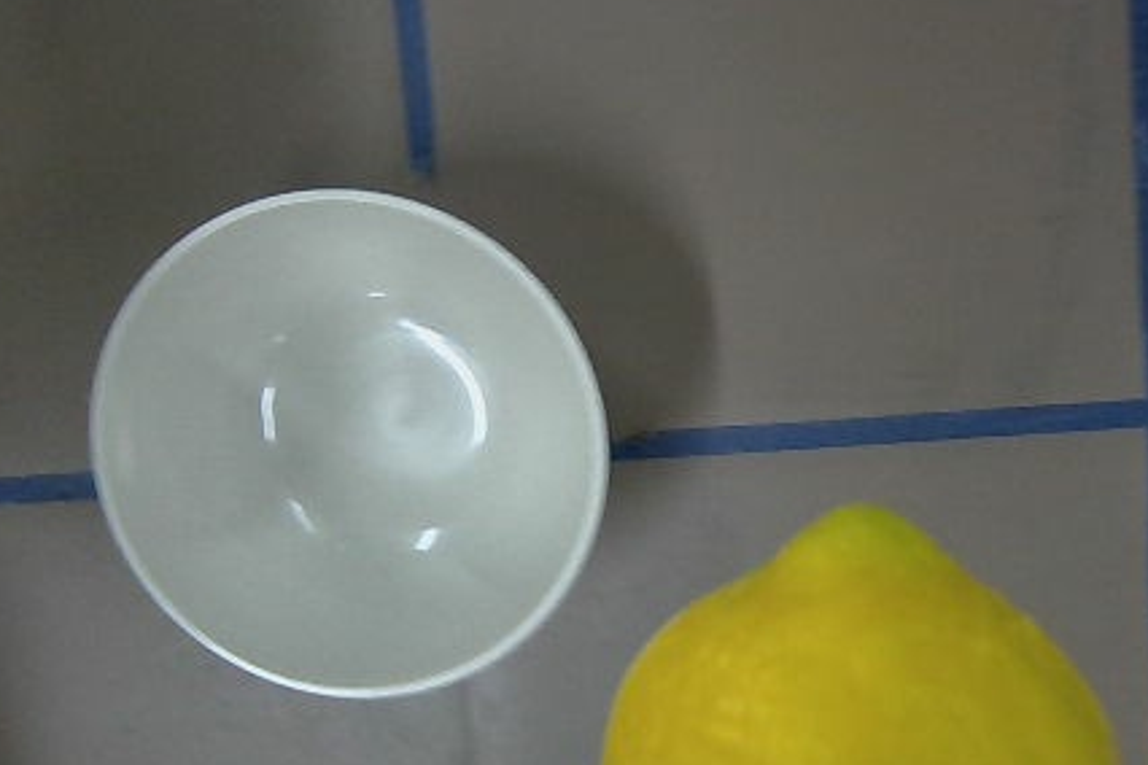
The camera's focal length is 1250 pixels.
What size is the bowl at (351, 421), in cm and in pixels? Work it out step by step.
Physical size: about 15.2 cm
Opposite edges: (163, 257), (534, 628)
Size in pixels = sqrt((534 - 163)^2 + (628 - 257)^2) = 525 px
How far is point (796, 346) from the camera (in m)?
0.430
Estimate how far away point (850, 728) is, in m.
0.125
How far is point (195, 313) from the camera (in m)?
0.381
